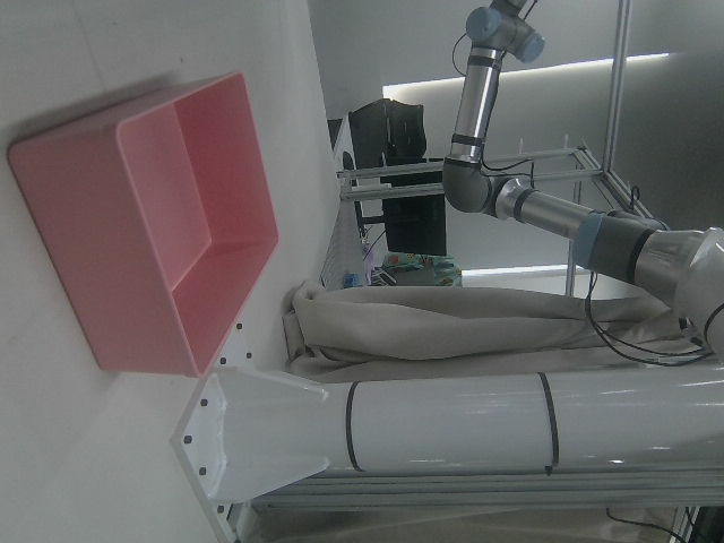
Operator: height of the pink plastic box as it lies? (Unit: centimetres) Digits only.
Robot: 10.0
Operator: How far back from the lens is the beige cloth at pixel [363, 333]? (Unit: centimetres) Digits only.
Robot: 105.6
